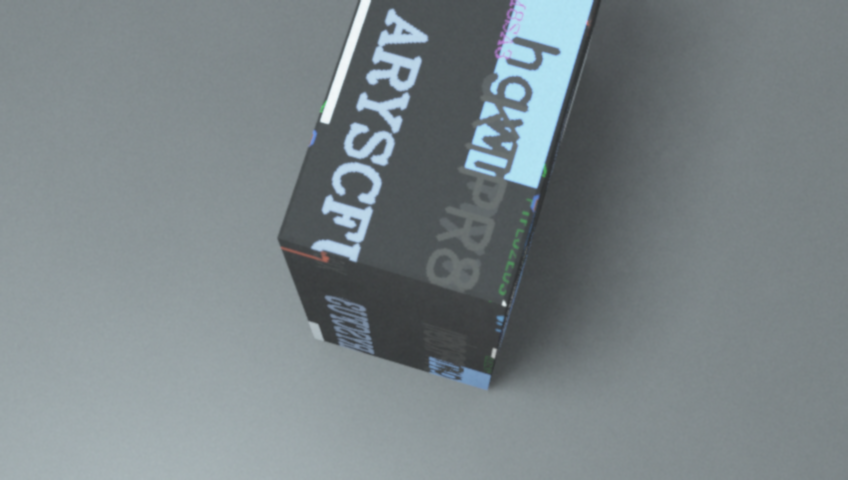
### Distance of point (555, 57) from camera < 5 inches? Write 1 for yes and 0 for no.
0

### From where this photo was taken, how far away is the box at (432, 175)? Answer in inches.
11.1 inches.

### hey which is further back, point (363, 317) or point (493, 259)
Point (363, 317).

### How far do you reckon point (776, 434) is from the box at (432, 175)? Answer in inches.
5.2 inches.

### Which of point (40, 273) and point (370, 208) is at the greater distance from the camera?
Point (40, 273).

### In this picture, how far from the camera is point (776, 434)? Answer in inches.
14.3 inches.

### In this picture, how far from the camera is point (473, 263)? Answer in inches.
10.9 inches.

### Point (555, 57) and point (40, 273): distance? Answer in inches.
6.1 inches.

